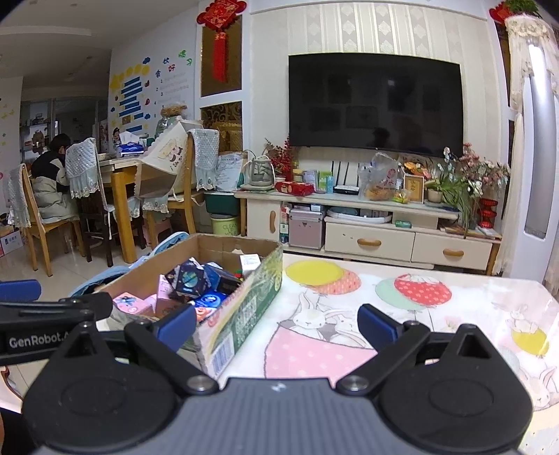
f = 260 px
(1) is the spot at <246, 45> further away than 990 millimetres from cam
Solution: Yes
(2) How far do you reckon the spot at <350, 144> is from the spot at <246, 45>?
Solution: 109.4 centimetres
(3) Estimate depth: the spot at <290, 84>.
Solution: 149.8 centimetres
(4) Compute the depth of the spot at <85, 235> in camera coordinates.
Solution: 151.8 centimetres
